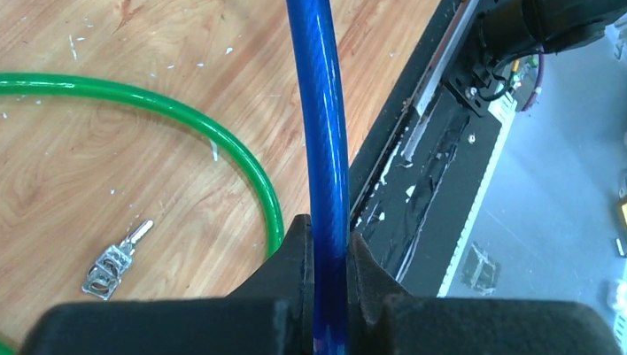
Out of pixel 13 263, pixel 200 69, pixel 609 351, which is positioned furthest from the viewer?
pixel 200 69

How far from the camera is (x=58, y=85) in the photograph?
0.230 m

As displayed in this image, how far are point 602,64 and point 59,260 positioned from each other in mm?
759

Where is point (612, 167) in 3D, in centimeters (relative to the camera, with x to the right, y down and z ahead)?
(47.4, -1.6, 57.2)

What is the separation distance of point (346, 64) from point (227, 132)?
0.452 feet

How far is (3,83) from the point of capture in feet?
0.719

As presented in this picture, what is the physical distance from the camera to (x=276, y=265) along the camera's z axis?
3.90 inches

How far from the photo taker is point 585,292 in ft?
1.638

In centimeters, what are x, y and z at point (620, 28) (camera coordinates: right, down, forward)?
(54.0, -26.2, 63.9)

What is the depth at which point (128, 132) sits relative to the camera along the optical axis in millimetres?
261

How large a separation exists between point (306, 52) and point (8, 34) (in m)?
0.230

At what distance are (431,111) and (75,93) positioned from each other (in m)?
0.313

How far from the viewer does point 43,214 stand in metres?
0.234

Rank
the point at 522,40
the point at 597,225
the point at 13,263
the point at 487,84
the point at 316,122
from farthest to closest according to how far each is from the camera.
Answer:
the point at 597,225 → the point at 487,84 → the point at 522,40 → the point at 13,263 → the point at 316,122

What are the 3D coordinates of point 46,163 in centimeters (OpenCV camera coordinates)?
(-16.0, -0.8, 23.8)

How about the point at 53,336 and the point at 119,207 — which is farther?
the point at 119,207

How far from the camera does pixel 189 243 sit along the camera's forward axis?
0.271 metres

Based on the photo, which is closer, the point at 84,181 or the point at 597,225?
the point at 84,181

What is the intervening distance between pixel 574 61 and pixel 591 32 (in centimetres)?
26.4

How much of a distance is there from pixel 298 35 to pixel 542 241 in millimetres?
480

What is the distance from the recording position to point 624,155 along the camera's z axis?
59.5 centimetres

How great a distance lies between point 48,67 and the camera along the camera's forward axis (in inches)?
9.62
